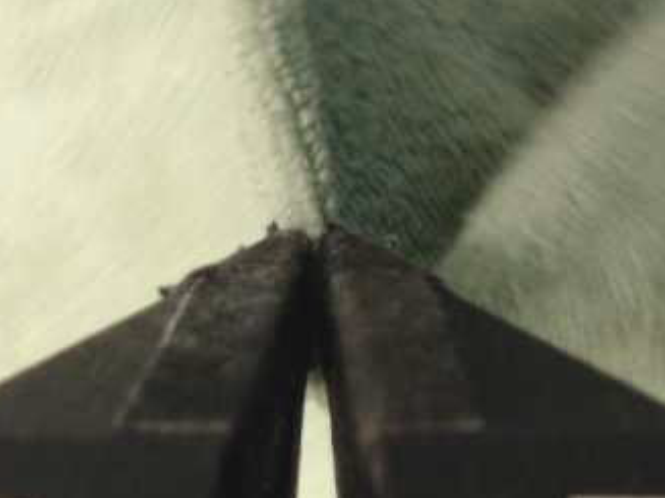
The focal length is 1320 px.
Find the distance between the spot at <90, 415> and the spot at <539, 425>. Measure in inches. I get 1.2 in.
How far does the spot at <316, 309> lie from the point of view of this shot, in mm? It's about 146 mm away.
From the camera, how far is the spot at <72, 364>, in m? It's roughly 0.103 m from the lens.
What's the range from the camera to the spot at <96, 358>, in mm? The spot at <96, 358> sits about 104 mm away.
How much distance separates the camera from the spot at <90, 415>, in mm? Approximately 93 mm.
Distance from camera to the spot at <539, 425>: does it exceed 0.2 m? No
